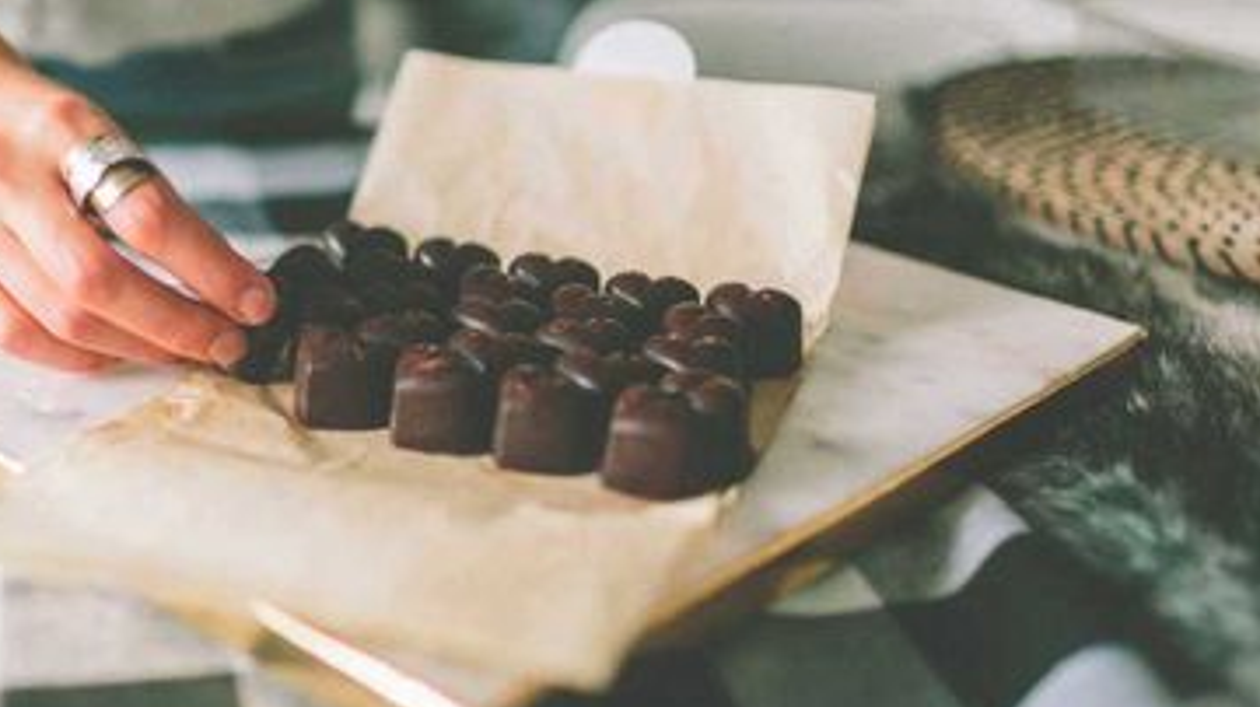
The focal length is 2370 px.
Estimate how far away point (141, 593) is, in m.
0.626
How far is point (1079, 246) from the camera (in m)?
0.866
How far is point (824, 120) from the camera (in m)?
0.834
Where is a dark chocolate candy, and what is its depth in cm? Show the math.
Pixel: (547, 425)
Endpoints: (498, 400), (600, 449)
Apparent span = √((600 - 498)² + (449 - 400)²) = 113 px
Physical span ≈ 3.2 cm
Distance = focal length × physical span / apparent span = 2370 × 3.2 / 113 = 67.1 cm
